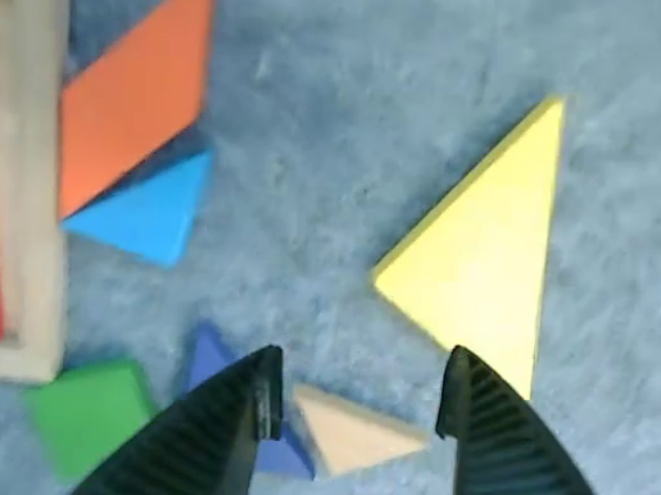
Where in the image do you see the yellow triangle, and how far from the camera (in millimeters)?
(483, 263), 166 millimeters

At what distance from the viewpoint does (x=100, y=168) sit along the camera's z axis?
15.4 cm

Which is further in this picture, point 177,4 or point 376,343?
point 376,343

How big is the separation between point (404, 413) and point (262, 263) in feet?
0.229

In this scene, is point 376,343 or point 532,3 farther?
point 376,343

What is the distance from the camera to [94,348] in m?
0.182

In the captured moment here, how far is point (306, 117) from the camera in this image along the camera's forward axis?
0.159 meters

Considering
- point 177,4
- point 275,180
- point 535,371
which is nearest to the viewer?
point 177,4

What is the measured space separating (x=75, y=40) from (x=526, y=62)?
4.68 inches

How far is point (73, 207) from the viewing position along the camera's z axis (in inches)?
6.22

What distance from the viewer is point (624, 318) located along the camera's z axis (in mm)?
180

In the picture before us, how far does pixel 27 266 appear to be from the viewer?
0.537 feet

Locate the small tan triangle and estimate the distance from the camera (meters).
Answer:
(356, 432), 0.183 meters

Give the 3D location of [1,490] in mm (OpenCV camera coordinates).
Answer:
(-114, 85, 199)

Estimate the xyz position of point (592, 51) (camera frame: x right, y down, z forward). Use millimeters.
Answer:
(69, -51, 154)

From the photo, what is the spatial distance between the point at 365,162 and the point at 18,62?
0.094 m

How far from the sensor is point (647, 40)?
0.153 metres

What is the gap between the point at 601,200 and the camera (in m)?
0.168

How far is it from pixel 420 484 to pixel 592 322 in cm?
8.0
